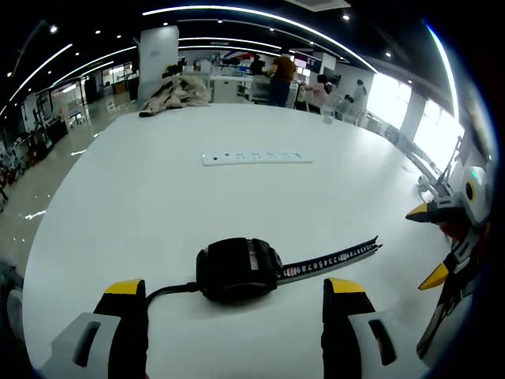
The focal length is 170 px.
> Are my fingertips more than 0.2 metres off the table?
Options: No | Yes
No
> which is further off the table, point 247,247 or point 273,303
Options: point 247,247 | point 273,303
point 247,247
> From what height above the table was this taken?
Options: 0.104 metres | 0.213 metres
0.213 metres
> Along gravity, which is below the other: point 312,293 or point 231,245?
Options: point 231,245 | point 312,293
point 312,293
